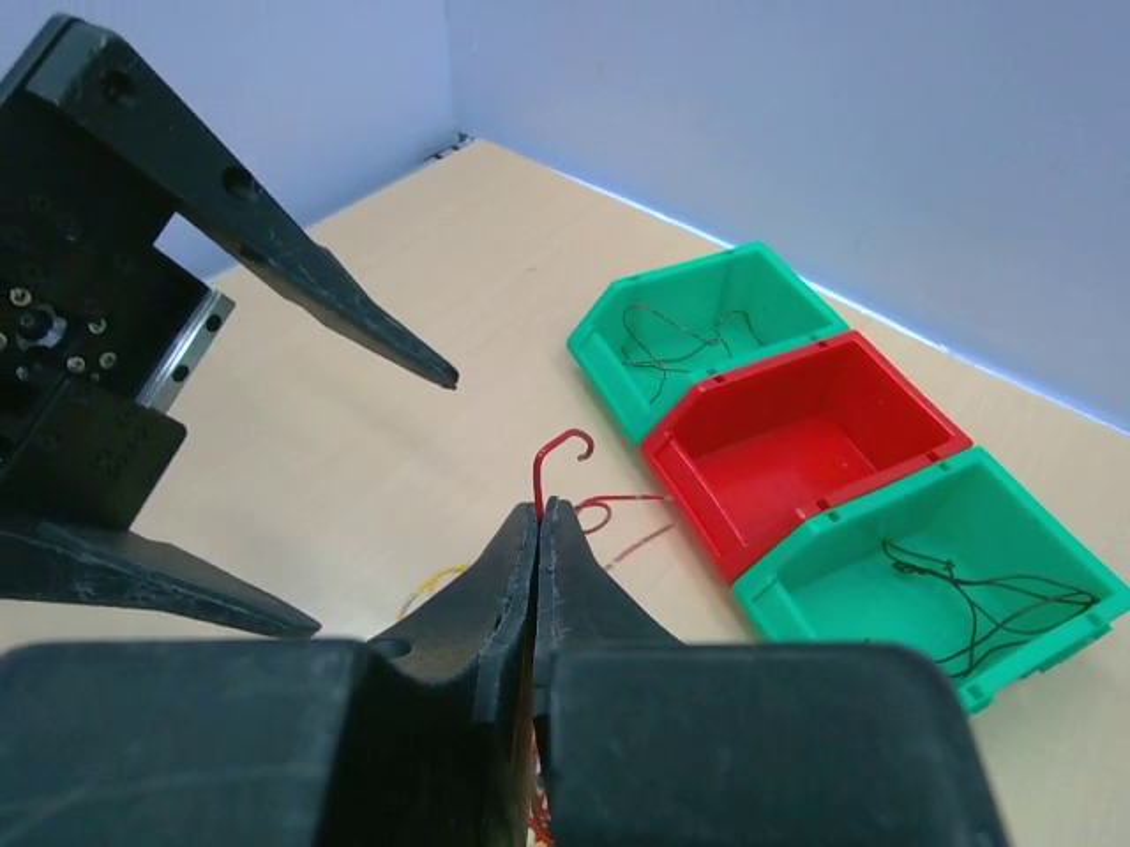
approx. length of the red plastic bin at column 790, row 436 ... 180 millimeters
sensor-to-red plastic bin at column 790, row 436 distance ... 541 millimeters
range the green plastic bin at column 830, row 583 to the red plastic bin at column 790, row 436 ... 127 millimeters
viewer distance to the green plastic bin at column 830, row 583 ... 458 millimeters
